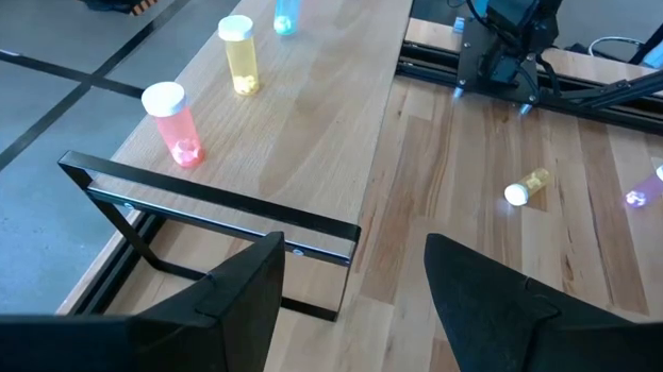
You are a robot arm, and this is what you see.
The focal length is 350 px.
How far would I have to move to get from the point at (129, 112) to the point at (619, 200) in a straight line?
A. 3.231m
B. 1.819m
B
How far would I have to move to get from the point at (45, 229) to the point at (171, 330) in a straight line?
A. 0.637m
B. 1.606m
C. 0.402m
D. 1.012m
B
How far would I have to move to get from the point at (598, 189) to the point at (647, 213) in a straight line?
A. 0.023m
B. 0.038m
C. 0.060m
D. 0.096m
C
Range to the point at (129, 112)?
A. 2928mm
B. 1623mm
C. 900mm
B
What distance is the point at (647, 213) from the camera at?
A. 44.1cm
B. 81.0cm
A
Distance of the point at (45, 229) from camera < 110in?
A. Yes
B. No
A
